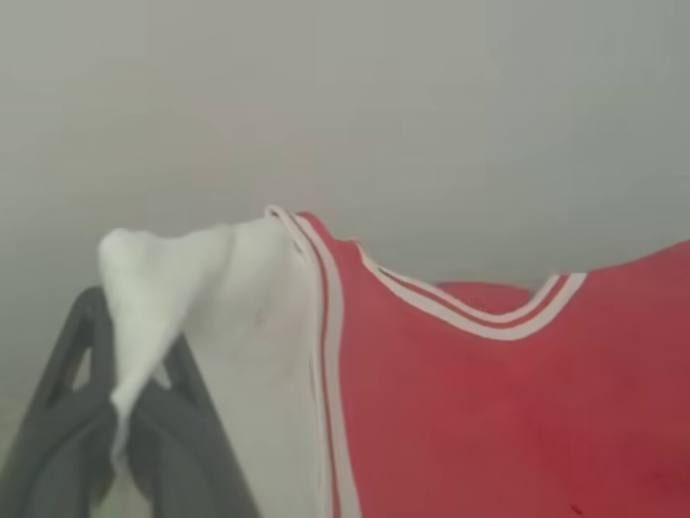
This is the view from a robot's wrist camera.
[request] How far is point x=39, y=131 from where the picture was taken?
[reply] ~15.3 in
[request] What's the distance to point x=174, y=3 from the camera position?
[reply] ~15.4 in
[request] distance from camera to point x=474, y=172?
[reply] ~22.6 in
